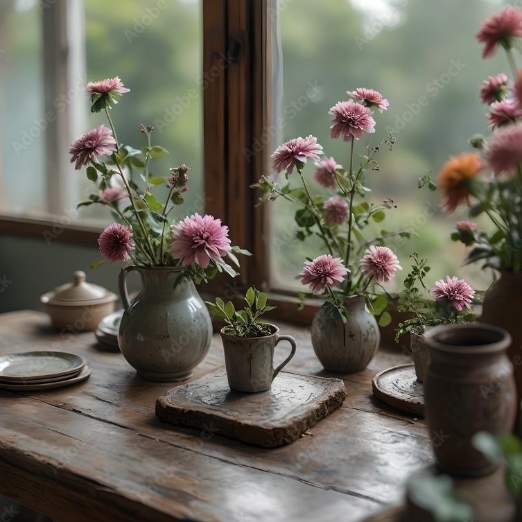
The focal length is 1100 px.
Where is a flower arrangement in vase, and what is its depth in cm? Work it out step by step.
Pixel: (152, 245)
Edge pixels: (105, 81), (190, 374)
Size in the image = √((190 - 105)² + (374 - 81)²) = 305 px
True size ≈ 44.1 cm
Depth = focal length × true size / size in the image = 1100 × 44.1 / 305 = 159.0 cm
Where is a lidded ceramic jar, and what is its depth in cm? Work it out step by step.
Pixel: (78, 304)
Edge pixels: (45, 308), (118, 298)
Size in the image = √((118 - 45)² + (308 - 298)²) = 74 px
True size ≈ 12.8 cm
Depth = focal length × true size / size in the image = 1100 × 12.8 / 74 = 190.3 cm
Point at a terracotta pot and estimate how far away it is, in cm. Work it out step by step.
Pixel: (467, 394)
Edge pixels: (463, 474), (471, 323)
Size in the image = √((471 - 463)² + (474 - 323)²) = 151 px
True size ≈ 16.9 cm
Depth = focal length × true size / size in the image = 1100 × 16.9 / 151 = 123.1 cm
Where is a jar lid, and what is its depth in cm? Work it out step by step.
Pixel: (78, 292)
Edge pixels: (40, 297), (116, 294)
Size in the image = √((116 - 40)² + (297 - 294)²) = 76 px
True size ≈ 13.2 cm
Depth = focal length × true size / size in the image = 1100 × 13.2 / 76 = 191.1 cm
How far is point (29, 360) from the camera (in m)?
1.71
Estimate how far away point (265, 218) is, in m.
1.95
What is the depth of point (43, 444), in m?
1.40
